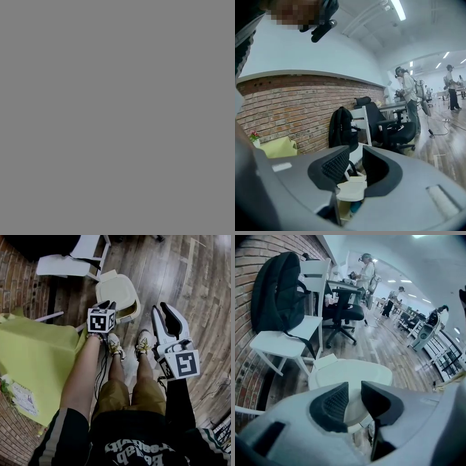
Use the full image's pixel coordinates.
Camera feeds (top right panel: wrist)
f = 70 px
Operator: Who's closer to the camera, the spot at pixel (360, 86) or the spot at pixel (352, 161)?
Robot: The spot at pixel (352, 161) is closest.
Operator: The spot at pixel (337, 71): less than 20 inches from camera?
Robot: nope
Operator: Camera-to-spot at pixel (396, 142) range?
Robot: Estimated at 23.2 inches.
